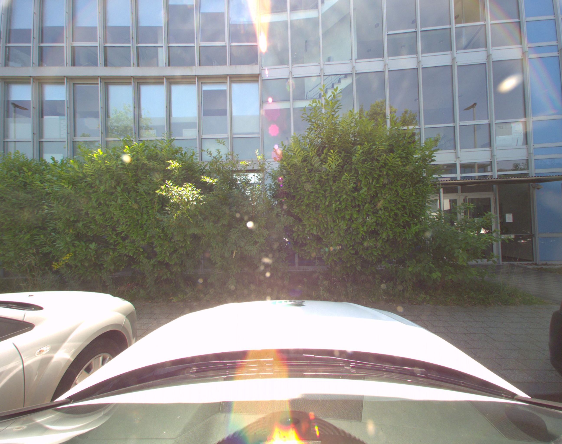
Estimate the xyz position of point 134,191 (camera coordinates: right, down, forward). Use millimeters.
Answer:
(-2895, -562, 4057)

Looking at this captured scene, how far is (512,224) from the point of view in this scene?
8156 millimetres

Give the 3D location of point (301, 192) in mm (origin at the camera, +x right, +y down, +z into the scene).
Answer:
(300, -501, 3795)

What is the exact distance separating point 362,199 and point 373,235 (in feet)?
2.55

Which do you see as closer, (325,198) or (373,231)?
(325,198)

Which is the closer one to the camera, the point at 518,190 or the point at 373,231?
the point at 373,231

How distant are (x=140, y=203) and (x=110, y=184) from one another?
59 centimetres

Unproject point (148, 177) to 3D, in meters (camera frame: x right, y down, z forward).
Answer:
(-2.66, -0.84, 4.10)

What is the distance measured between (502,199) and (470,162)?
2.45 metres

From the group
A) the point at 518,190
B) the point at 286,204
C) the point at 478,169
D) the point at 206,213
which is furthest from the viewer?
the point at 478,169

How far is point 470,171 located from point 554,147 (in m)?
2.28

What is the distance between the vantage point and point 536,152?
24.5 feet

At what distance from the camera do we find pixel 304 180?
3828mm

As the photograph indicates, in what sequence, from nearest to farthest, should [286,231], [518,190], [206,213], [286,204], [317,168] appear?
[206,213] → [317,168] → [286,204] → [286,231] → [518,190]

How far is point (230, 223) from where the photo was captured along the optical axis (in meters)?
3.92

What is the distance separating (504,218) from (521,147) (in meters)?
2.60

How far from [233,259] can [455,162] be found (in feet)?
28.4

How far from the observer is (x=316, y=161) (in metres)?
4.19

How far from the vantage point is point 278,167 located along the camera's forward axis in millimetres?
4317

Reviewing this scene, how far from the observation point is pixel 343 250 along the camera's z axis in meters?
4.03

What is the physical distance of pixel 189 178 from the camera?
445 cm

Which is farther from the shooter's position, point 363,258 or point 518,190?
point 518,190

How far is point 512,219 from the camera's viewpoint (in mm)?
8122
